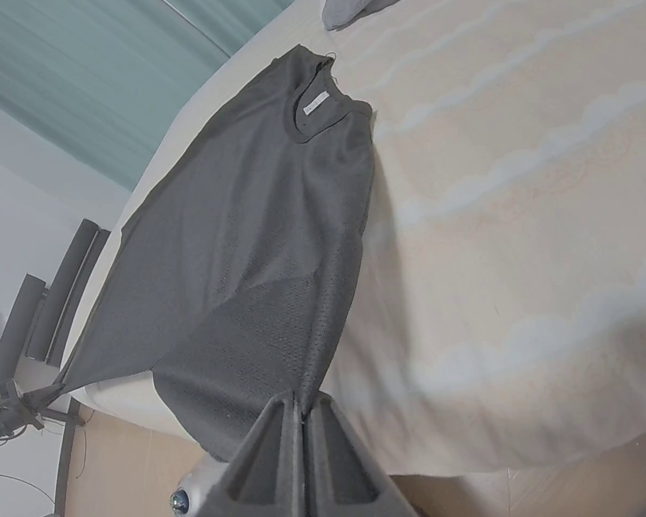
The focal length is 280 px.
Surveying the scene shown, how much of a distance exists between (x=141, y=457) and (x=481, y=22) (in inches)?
62.01

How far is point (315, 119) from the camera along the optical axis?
0.235m

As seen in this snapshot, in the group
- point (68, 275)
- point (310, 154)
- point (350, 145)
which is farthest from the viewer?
point (68, 275)

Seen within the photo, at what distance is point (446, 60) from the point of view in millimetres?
181

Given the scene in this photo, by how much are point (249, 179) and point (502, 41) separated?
0.243 m

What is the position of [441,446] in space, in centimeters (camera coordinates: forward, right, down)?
(10.1, 5.1, 7.9)

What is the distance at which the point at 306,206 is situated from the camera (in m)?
0.180

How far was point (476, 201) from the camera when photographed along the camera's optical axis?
12.6 centimetres

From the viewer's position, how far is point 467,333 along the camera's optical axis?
0.105 metres

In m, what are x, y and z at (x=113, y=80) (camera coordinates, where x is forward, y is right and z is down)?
(1.382, -1.413, -1.226)

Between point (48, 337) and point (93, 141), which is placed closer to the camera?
point (48, 337)

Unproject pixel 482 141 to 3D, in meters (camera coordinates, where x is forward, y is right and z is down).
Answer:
(0.136, 0.088, -0.063)

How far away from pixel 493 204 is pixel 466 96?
0.088 metres

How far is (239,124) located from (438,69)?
29.2cm

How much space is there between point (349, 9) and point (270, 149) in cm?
26.5

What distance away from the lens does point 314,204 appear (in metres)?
0.174

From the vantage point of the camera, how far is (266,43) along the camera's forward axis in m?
0.666

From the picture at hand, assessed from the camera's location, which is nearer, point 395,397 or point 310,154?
point 395,397

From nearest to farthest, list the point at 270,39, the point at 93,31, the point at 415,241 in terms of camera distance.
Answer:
the point at 415,241
the point at 270,39
the point at 93,31

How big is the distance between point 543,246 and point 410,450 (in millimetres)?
102

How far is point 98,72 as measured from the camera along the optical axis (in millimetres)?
1304

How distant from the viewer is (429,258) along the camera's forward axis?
0.129 m

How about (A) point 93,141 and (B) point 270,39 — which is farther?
(A) point 93,141
